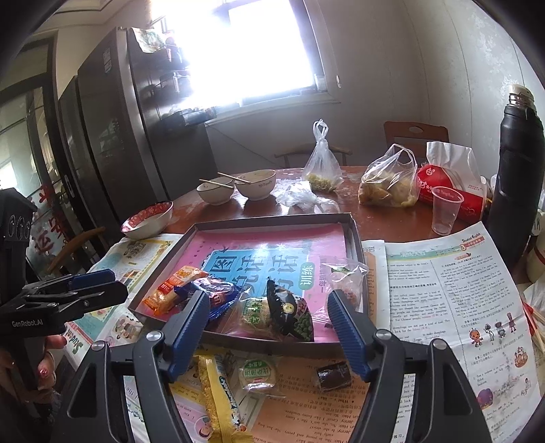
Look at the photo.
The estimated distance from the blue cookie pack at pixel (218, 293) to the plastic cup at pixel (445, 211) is 38.4 cm.
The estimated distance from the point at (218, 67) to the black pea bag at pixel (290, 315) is 158.9 cm.
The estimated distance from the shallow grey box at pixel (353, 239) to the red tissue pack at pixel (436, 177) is 26.9 cm.
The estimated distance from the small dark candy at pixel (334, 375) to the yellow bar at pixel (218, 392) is 10.5 cm.
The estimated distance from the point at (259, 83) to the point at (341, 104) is 56.3 cm.
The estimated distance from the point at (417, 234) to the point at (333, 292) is 30.2 cm.
